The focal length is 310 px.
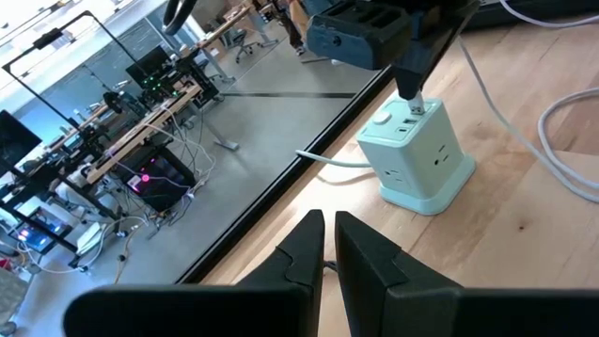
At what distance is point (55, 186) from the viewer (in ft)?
10.076

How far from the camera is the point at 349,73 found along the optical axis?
9.869ft

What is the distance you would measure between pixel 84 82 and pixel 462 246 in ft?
13.672

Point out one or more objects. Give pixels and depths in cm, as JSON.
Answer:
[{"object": "cube", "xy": [417, 154], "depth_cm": 26.3}]

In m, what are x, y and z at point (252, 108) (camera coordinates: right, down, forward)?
(-0.594, -0.754, 3.868)

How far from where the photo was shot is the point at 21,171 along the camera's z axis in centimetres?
279.9

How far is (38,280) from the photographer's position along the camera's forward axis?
3.732m

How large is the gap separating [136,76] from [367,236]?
3872mm

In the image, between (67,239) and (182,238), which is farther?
(67,239)

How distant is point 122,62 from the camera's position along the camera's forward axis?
3.525 metres

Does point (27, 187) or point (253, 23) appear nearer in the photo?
point (27, 187)

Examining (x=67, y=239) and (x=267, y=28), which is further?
(x=267, y=28)

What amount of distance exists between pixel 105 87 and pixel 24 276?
245.2 cm

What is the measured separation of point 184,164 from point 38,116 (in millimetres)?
1725

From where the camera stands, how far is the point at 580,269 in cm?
20.0

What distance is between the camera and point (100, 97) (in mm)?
3491

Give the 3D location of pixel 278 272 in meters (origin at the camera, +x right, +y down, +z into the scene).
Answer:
(-0.004, 0.021, 0.062)

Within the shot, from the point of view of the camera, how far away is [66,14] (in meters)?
3.501
